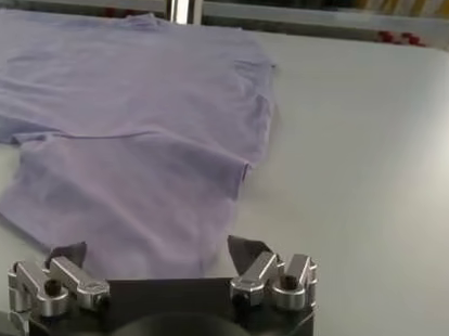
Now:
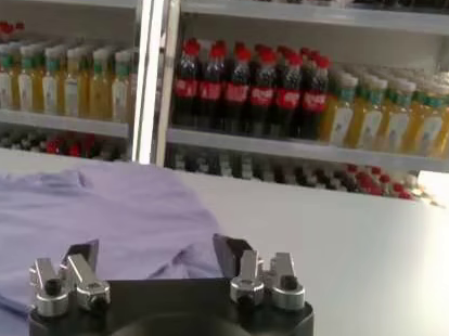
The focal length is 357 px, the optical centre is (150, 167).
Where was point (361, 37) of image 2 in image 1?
out of view
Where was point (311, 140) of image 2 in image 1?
[347, 7]
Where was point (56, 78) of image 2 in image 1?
out of view
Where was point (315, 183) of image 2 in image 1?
hidden
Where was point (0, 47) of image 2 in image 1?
out of view
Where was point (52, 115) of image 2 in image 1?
out of view
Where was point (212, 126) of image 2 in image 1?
out of view
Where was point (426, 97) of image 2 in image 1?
out of view
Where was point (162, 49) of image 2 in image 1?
out of view
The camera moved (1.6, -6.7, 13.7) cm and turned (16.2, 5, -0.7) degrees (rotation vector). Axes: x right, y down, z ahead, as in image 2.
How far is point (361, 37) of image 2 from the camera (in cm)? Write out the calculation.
Match in image 1: out of view, so can't triangulate
Depth by eye: about 119.5 cm
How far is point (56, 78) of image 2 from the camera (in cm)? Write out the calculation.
Match in image 1: out of view, so can't triangulate
Depth by eye: about 105.8 cm
